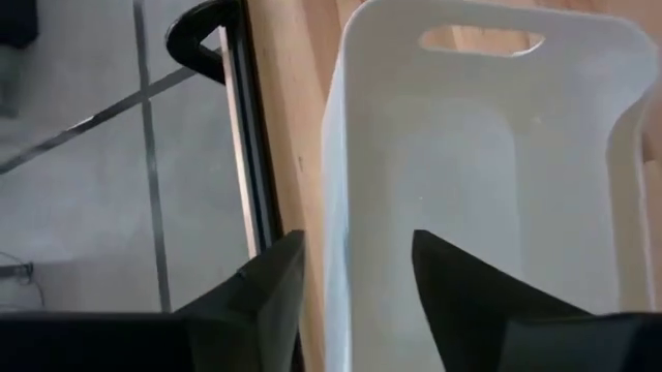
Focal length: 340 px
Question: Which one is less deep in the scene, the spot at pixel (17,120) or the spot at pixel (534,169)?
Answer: the spot at pixel (534,169)

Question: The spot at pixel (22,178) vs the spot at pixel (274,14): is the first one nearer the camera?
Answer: no

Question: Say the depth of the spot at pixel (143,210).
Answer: ~1.73m

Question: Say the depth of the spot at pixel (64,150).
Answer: ~2.13m

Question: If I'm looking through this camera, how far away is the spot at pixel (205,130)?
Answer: ~1.56m

